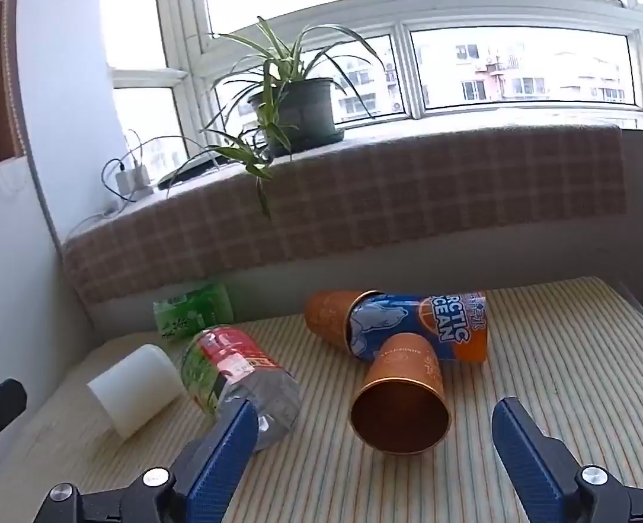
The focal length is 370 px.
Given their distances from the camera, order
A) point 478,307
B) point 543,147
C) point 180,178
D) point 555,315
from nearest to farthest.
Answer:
point 478,307, point 555,315, point 543,147, point 180,178

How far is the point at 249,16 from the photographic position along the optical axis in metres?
1.021

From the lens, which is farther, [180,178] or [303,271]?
[180,178]

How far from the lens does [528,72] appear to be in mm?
956

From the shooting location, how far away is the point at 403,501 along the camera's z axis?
0.199 meters

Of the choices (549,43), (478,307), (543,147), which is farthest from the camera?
(549,43)

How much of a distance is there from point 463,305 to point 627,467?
19.3cm

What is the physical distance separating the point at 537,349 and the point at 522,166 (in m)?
0.229

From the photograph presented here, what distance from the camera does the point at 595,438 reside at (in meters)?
0.184

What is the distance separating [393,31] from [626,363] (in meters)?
1.102

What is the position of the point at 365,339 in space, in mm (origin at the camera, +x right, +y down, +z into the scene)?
(38, 68, 311)

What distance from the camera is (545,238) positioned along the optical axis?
0.416 metres

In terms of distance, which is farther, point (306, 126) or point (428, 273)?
point (306, 126)

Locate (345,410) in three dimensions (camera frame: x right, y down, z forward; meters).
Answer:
(0.018, 0.129, 0.298)

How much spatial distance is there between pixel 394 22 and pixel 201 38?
0.635m

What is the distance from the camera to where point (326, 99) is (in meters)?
0.565

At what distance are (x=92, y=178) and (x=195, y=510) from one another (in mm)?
798

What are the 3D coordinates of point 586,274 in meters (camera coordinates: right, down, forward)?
(0.372, 0.008, 0.418)

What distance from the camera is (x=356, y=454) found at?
0.816 feet

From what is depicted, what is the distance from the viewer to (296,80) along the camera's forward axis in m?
0.527

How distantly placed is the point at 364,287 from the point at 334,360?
5.70 inches

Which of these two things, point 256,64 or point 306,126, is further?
point 256,64

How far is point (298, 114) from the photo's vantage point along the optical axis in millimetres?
549
